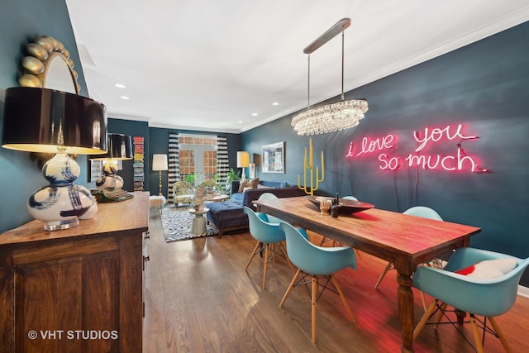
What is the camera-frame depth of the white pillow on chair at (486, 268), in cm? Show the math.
Edges: (454, 271), (517, 264)
True span across the line of sight ~ 36.2 cm
Span in pixels = sqrt((517 - 454)**2 + (271 - 264)**2) = 63 px
Focal length ~ 200 px
Distance = focal length * true span / span in pixels = 200 * 36.2 / 63 = 114.9 cm
